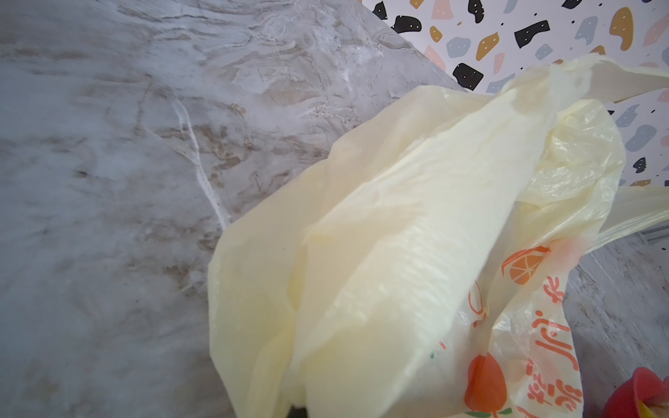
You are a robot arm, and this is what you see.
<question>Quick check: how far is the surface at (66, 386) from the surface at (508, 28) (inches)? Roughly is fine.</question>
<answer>24 inches.</answer>
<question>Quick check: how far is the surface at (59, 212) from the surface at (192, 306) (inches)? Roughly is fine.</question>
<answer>3 inches.</answer>
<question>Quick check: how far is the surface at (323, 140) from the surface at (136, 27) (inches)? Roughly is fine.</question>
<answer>6 inches.</answer>
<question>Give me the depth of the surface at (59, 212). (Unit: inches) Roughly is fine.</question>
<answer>5 inches.</answer>
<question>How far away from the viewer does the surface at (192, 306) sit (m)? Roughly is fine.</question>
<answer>0.13 metres.</answer>
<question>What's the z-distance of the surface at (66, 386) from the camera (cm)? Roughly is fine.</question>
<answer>10 centimetres.</answer>
